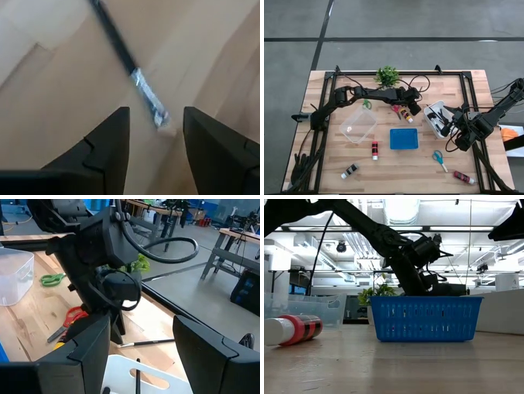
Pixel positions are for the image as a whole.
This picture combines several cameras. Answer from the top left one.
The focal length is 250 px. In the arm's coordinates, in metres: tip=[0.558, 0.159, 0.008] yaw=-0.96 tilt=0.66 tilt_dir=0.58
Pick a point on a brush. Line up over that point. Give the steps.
Brush: at (111, 32)
Where the gripper would land: (154, 121)
Error right in the image ≈ -0.024 m
Error up in the image ≈ 0.048 m
Image right, in the arm's axes = (cos(yaw), sin(yaw)) = (cos(-0.96), sin(-0.96)) = (0.574, -0.819)
Image up, in the arm's axes = (-sin(yaw), cos(yaw)) = (0.819, 0.574)
Move = error right · image right + error up · image up = -0.024 · (0.574, -0.819) + 0.048 · (0.819, 0.574) = (0.026, 0.047) m
Target = tip + move = (0.558, 0.159) + (0.026, 0.047) = (0.584, 0.206) m
Distance to move = √(0.026² + 0.047²) = 0.054 m
Already lined up (within 0.02 m)? 0.054 ≥ 0.02, so no
